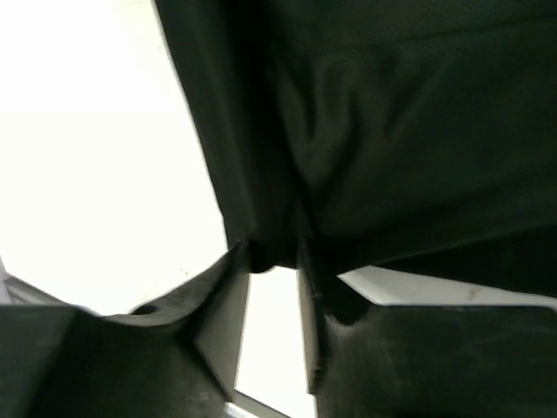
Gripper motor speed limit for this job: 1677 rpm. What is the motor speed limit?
1677 rpm
How far off is the spot at pixel (251,213) from whoever took this picture? Reply in plain English.
The range from the camera to the spot at pixel (251,213) is 5.8 in.
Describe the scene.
A large dark piece of fabric lies over a bright white surface, filling much of the upper right. Two dark, blurry gripper fingers reach in from the bottom, with their tips at the fabric's lower edge. Part of a grey strip shows at the lower left.
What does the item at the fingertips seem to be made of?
It seems to be made of soft woven or knitted fabric.
Quick one: depth of the black cloth @ (392,131)? Reply in plain English.
Relative to the camera, the black cloth @ (392,131) sits at a depth of 4.6 in.
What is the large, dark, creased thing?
It looks like a piece of black cloth, perhaps a garment.
Is the spot at pixel (298,114) farther from the camera than the spot at pixel (361,309), or is it the other way around? Reply in plain English.
When the spot at pixel (298,114) and the spot at pixel (361,309) are compared by camera distance, the farther is the spot at pixel (298,114).
At what distance from the camera does the spot at pixel (222,296) appear? Reply in plain English.
The scene depth at the spot at pixel (222,296) is 3.8 in.
